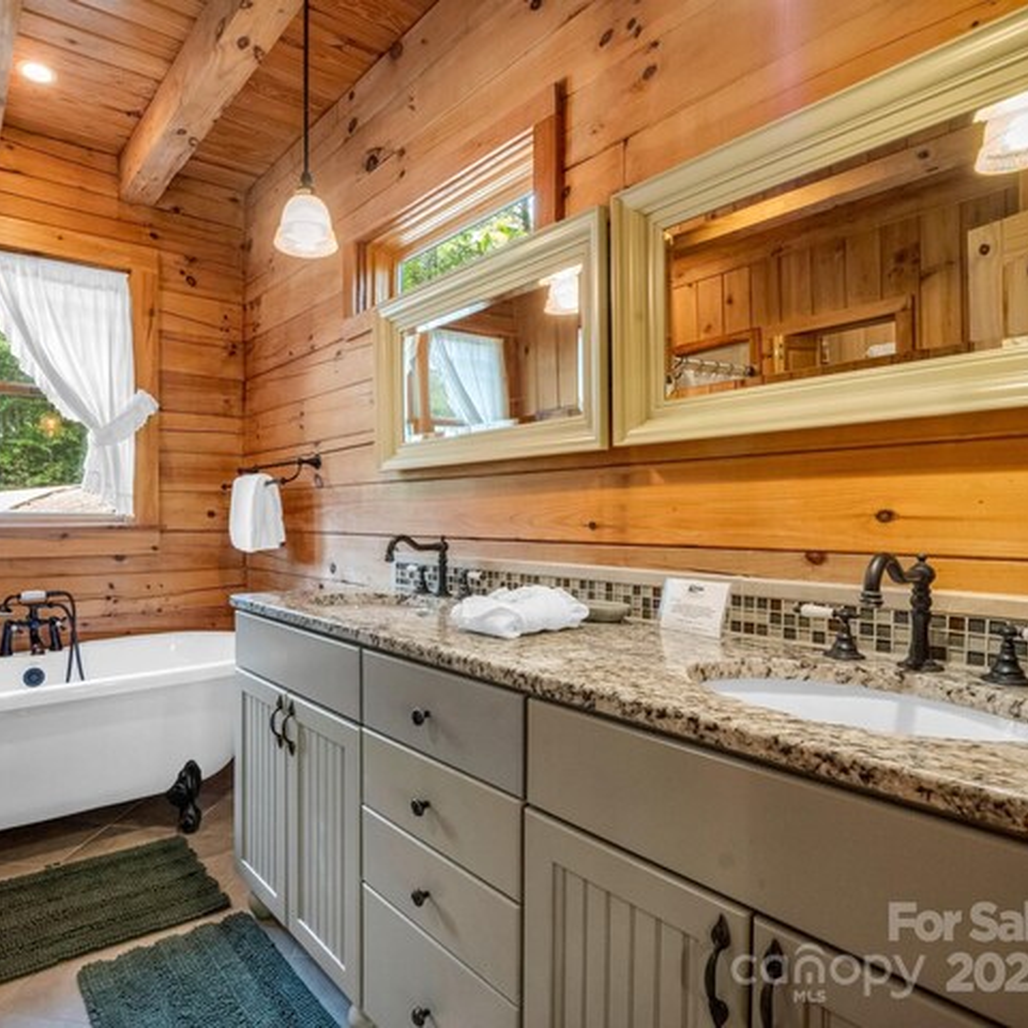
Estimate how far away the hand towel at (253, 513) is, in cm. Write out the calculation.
Endpoints: (256, 472), (256, 552)
Actual size ≈ 34.5 cm
Apparent size = 552 − 472 = 80 px
Focal length ≈ 690 px
Depth = focal length × actual size ÷ apparent size = 690 × 34.5 ÷ 80 = 297.6 cm
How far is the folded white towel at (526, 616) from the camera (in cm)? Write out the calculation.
Endpoints: (449, 622), (586, 605)
Actual size ≈ 28.8 cm
Apparent size = √((586 − 449)² + (622 − 605)²) = 138 px
Depth = focal length × actual size ÷ apparent size = 690 × 28.8 ÷ 138 = 144.0 cm
